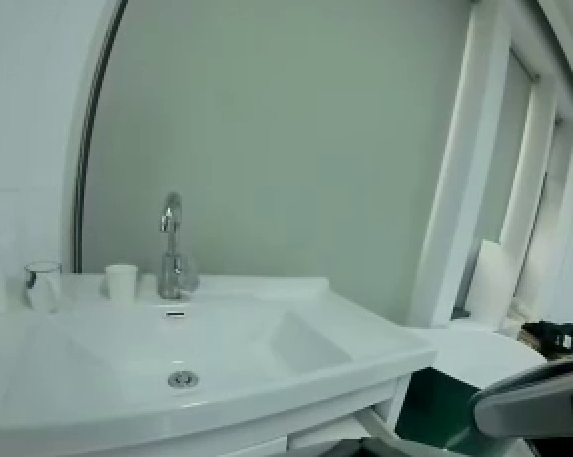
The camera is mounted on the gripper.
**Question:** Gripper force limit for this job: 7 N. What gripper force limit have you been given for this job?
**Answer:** The gripper force limit is 7 N.

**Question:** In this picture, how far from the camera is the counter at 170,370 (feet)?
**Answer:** 2.2

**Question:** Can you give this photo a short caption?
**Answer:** A white bathroom sink with a chrome faucet and cups beside it, in front of a large mirror.

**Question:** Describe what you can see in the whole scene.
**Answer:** A white washbasin with a chrome faucet stands in front of a large, greenish-grey mirror-like panel. A clear cup and a white cup sit at the back left of the basin, and the cabinet below has a drawer that looks partly open. On the right are white frames, a rounded white surface and part of a grey mechanical gripper.

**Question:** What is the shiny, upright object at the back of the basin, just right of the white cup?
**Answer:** A chrome faucet

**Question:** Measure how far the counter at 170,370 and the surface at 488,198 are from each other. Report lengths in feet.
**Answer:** 7.2

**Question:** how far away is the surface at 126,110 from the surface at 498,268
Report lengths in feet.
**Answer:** 8.2

